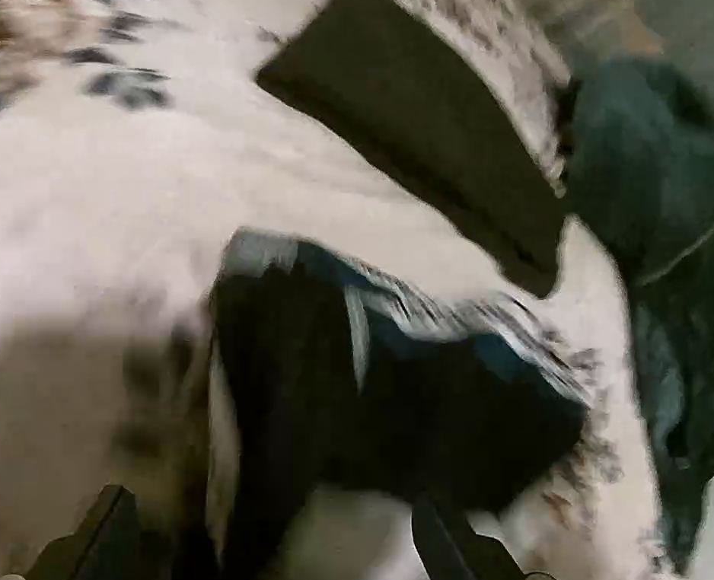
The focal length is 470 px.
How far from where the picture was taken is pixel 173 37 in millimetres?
245

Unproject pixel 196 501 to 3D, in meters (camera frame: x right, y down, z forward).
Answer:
(-0.058, 0.078, 0.153)

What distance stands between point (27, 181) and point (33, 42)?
0.100 metres

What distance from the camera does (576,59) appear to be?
1128 millimetres

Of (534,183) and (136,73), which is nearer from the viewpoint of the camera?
(136,73)

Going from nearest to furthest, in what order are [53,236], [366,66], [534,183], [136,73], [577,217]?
[53,236] < [136,73] < [366,66] < [534,183] < [577,217]

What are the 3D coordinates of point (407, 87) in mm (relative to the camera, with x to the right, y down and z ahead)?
(42, -154, 331)

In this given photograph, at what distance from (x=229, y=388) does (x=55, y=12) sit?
0.798 ft

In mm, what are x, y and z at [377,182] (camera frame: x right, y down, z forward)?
(15, -72, 310)

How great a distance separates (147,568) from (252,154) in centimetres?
20.7

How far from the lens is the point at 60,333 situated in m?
0.145

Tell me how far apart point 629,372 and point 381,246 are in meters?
0.438

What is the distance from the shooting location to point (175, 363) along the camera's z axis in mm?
171

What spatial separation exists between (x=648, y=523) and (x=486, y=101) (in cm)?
54.0

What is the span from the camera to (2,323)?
0.131m

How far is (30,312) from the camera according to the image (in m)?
0.139

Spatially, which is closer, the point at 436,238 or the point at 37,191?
the point at 37,191

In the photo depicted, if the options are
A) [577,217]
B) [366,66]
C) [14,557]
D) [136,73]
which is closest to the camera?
[14,557]

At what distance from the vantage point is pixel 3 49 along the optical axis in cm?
16.9

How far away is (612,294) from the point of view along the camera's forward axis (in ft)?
1.867

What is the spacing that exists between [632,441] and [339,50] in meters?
0.519

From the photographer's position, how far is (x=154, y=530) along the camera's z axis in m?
0.137

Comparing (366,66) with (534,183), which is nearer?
(366,66)
